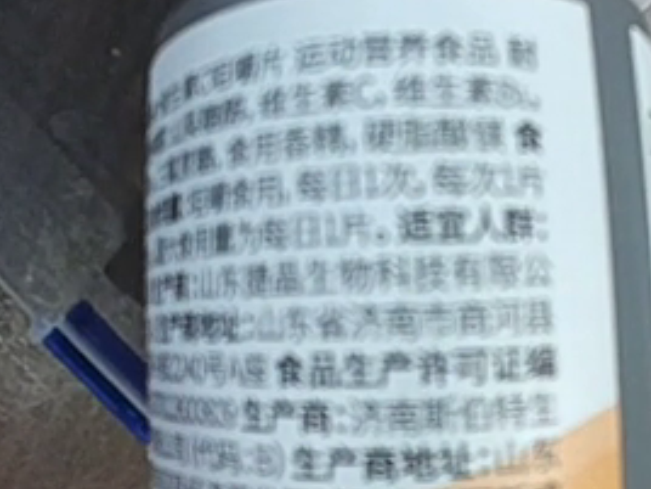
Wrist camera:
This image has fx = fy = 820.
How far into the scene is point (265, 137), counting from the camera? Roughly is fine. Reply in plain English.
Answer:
The depth is 6 centimetres.
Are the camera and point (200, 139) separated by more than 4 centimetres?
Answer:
Yes
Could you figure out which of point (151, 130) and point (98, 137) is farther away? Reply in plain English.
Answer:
Looks like point (98, 137).
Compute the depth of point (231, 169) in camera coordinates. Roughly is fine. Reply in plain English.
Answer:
Depth: 6 centimetres.
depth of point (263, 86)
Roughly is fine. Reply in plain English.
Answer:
Estimated at 6 centimetres.
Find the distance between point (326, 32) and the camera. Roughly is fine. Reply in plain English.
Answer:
That's 6 centimetres.
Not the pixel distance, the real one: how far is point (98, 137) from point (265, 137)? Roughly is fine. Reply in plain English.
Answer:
Close to 10 centimetres.
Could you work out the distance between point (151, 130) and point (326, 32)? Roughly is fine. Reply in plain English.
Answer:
2 centimetres
